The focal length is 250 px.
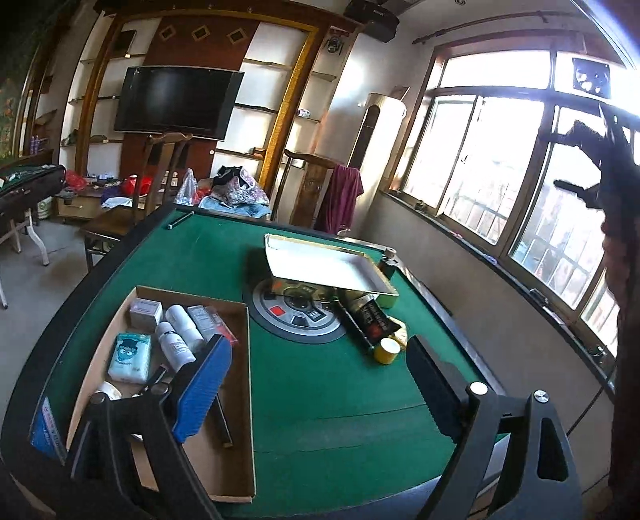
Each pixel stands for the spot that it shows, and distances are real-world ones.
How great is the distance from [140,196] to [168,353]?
2070mm

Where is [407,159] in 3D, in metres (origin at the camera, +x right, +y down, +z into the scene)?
(0.836, -1.043, 2.067)

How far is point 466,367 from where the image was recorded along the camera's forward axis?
0.470 meters

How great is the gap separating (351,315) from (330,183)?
1.117m

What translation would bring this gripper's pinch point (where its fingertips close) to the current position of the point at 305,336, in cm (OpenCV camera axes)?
(-2.4, 8.6, 29.8)

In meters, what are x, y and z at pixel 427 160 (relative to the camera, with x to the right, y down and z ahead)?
(0.962, -0.960, 1.881)

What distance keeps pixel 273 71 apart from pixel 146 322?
7.901ft

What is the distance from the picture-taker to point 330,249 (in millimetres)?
742

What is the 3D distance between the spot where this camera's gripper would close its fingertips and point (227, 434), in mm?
206

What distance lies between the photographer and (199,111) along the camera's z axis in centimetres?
167.6

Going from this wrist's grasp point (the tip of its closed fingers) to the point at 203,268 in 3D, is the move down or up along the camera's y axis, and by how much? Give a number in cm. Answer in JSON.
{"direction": "up", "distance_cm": 3.6}

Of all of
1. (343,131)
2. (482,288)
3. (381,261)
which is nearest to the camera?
(381,261)

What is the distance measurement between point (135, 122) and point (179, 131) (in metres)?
0.522

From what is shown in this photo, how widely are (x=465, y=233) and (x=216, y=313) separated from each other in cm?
160.7

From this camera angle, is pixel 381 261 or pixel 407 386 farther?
pixel 381 261

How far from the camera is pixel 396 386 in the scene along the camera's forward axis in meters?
0.380

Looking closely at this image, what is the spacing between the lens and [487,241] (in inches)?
49.44

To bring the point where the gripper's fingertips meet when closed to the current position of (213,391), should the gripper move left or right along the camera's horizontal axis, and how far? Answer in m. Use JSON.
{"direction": "left", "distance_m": 0.049}

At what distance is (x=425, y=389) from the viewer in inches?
2.99

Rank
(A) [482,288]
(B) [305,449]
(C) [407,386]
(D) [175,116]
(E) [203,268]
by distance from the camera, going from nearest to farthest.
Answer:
(B) [305,449], (C) [407,386], (E) [203,268], (A) [482,288], (D) [175,116]

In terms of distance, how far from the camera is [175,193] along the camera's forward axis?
1929 mm

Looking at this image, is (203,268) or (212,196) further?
(212,196)

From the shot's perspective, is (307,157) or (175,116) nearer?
(307,157)

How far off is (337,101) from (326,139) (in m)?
0.410

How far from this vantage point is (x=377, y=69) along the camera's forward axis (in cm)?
180.6

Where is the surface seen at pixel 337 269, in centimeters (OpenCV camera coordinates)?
(5.4, 0.0, 70.4)

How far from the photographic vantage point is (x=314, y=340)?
0.429m
